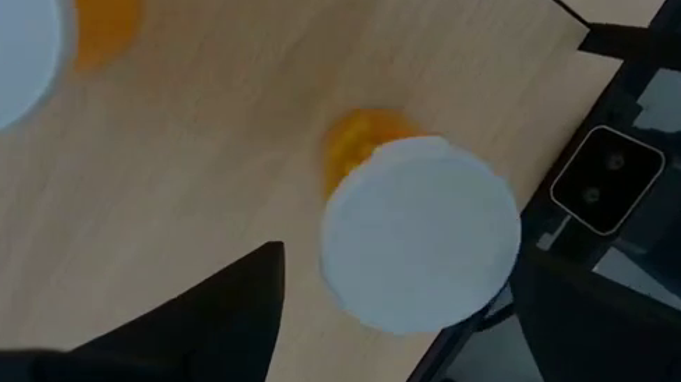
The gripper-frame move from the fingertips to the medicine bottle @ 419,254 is 0.1 in right, 0.3 in up and 0.4 in back.
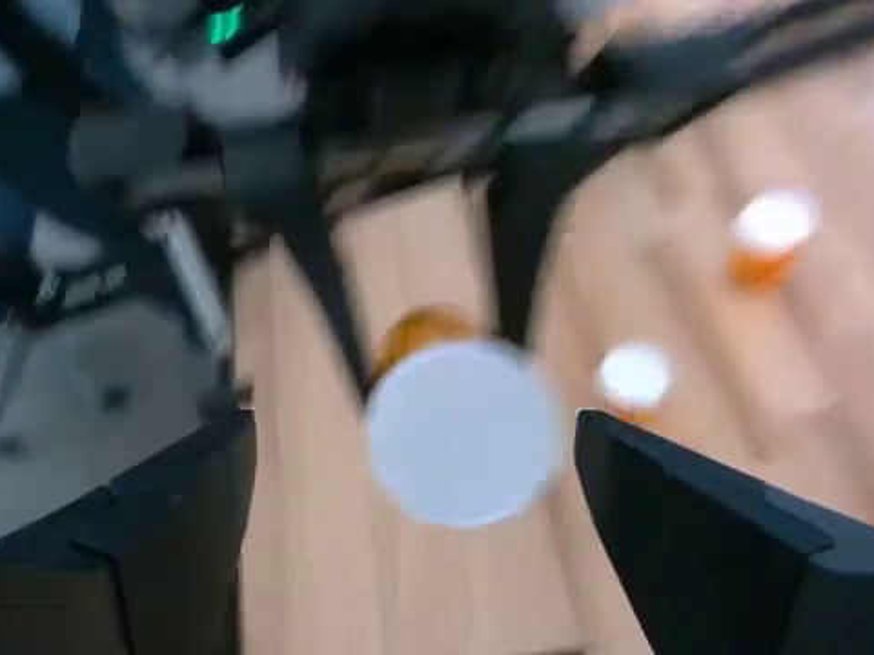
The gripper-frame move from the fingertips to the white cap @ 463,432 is 0.5 in right, 0.6 in down and 1.0 in forward.
